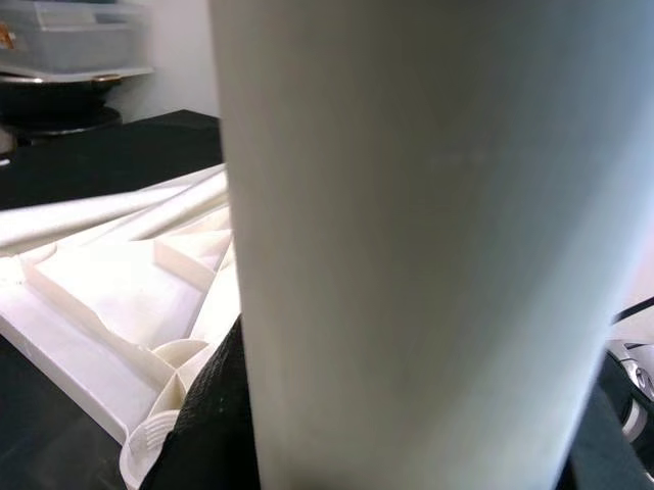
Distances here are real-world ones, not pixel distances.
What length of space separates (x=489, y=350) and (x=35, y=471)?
0.336m

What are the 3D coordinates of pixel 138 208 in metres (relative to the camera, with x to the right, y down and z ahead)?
(-0.242, -0.044, 0.523)

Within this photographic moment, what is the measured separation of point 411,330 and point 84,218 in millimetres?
516

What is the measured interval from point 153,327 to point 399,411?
0.377 meters

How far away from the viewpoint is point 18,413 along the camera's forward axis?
0.306 meters

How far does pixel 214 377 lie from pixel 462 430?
41 mm

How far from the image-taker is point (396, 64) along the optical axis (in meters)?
0.045

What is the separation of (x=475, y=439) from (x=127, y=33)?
115.0 cm

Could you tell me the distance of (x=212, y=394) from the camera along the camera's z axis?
0.225 ft

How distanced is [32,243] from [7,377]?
0.167m

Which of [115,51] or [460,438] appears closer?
[460,438]

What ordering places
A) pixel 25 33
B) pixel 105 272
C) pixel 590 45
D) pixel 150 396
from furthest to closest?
pixel 25 33, pixel 105 272, pixel 150 396, pixel 590 45

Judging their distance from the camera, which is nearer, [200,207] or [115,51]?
[200,207]

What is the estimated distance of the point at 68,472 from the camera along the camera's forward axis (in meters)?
0.275

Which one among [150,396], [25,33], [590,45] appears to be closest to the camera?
[590,45]

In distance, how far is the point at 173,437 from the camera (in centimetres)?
6.4

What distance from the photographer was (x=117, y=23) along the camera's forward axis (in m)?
0.927

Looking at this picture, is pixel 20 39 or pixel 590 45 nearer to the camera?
pixel 590 45

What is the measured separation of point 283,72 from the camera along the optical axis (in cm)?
4.9

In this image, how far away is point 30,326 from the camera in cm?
36.2

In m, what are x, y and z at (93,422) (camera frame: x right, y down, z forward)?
(-0.175, 0.132, 0.306)

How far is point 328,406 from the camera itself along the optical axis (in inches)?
2.44

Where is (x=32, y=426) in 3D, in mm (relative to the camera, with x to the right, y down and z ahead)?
(-216, 132, 300)
